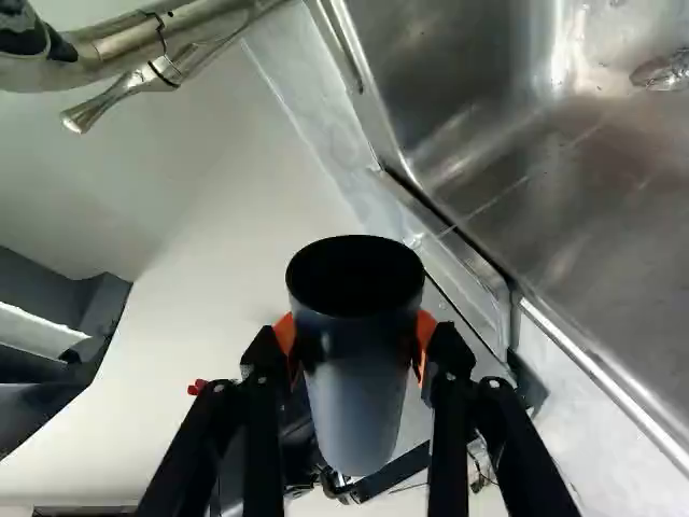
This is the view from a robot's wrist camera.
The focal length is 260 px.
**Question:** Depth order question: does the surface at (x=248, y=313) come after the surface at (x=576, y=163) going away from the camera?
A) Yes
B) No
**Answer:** A

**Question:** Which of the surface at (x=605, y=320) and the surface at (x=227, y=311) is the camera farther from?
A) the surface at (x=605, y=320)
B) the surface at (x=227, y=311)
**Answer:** B

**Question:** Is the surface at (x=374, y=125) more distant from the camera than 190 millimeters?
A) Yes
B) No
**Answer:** A

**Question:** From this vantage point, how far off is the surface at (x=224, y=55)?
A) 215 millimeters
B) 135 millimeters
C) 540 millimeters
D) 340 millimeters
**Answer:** D

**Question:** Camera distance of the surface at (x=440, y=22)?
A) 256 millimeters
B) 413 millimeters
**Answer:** A

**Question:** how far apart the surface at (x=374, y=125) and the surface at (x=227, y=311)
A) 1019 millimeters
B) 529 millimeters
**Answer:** B

